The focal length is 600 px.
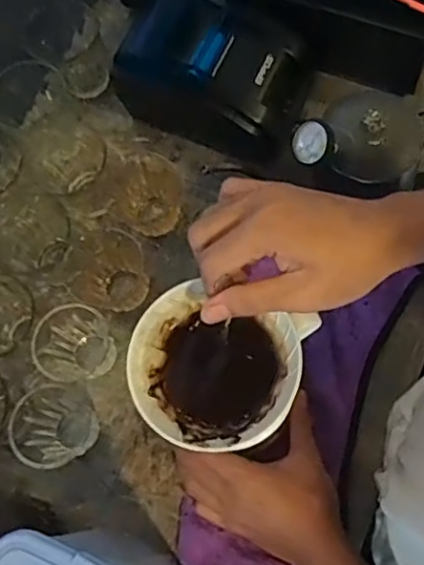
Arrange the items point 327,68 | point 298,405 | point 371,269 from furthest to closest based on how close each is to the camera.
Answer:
point 327,68
point 298,405
point 371,269

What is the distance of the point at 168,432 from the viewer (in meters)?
0.39

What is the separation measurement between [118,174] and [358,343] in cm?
29.3

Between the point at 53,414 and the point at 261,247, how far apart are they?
32.9cm

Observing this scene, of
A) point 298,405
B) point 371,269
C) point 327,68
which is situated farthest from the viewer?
point 327,68

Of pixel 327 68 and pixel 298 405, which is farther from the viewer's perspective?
pixel 327 68

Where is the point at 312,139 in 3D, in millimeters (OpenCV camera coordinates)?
(81, -112, 465)

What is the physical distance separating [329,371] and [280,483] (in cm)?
11.3

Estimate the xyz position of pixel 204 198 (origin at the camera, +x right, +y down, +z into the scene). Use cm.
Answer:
(-0.4, -8.8, 63.2)

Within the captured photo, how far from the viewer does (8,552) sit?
38.1 cm

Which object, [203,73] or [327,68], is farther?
[327,68]

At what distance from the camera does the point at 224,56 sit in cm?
58.2

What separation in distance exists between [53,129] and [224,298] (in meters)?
0.36

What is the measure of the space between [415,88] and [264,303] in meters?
0.38

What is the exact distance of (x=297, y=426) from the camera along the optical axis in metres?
0.53

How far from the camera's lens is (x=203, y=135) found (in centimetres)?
63.7

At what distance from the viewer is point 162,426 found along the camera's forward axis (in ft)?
1.28

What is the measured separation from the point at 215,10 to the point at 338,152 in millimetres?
213

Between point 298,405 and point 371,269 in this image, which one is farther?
point 298,405

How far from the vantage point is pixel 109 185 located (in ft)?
2.03

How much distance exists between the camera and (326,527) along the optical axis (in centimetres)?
47.4

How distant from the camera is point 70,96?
0.69 meters

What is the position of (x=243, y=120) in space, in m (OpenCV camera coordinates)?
(0.034, -0.158, 0.585)
